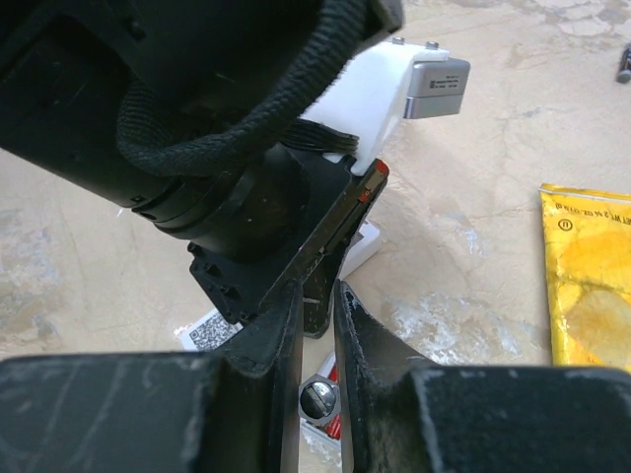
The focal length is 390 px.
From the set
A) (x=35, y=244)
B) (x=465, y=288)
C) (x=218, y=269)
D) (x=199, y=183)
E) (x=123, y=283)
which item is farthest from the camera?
(x=35, y=244)

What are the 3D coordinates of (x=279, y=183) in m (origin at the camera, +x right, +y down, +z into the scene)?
(-0.017, -0.023, 0.149)

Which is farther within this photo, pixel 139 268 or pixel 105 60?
pixel 139 268

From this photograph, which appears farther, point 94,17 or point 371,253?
point 371,253

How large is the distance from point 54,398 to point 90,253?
0.32 metres

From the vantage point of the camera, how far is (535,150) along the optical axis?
306 millimetres

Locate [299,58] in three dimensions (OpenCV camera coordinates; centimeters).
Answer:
(-0.5, -3.9, 8.1)

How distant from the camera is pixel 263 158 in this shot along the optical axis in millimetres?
142

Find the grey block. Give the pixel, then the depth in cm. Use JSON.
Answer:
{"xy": [440, 77], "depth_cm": 16.3}

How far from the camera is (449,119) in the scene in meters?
0.33

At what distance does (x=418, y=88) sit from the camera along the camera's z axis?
0.16 m

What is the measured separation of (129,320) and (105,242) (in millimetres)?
74

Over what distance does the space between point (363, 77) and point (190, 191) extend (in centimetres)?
8.7

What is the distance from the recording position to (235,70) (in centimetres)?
8.5

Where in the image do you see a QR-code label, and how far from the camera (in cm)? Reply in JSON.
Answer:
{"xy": [212, 333], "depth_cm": 25.5}

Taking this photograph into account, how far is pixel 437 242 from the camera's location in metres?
0.28

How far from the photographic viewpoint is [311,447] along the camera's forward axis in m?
0.23

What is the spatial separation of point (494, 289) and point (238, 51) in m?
0.23

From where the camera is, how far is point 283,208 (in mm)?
154
